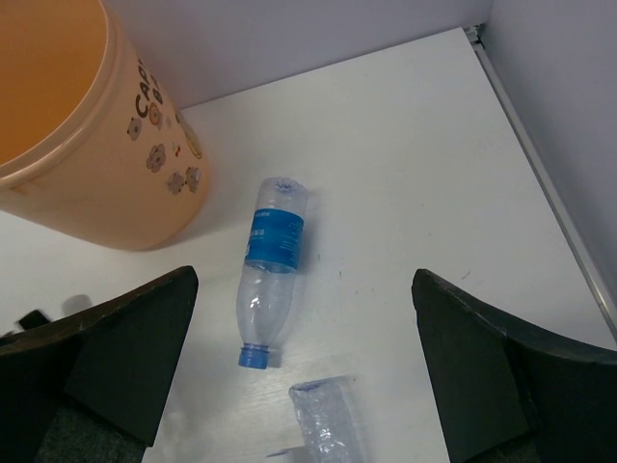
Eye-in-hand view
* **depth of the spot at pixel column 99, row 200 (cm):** 37.0
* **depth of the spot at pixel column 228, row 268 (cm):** 48.8
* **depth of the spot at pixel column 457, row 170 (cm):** 48.0
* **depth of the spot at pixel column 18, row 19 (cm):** 38.7
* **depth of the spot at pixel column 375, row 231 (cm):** 47.1
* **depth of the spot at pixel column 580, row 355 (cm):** 6.5
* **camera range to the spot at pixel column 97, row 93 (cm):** 31.4
